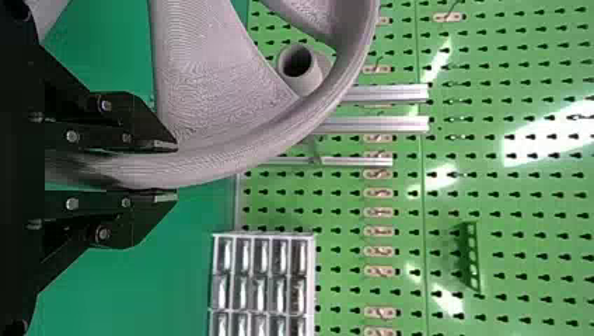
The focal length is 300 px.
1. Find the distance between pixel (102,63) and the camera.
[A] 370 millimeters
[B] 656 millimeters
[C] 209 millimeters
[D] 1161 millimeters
A
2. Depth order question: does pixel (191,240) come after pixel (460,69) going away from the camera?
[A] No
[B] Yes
A
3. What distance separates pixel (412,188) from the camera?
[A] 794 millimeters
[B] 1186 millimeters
A
